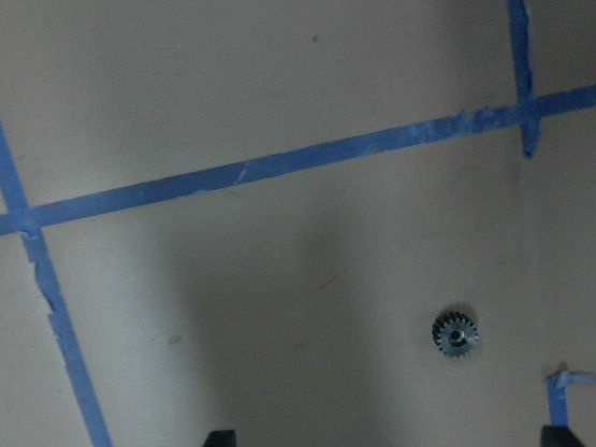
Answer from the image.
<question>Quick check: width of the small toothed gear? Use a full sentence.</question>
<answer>To grasp the small toothed gear, the gripper must open about 0.024 m.</answer>
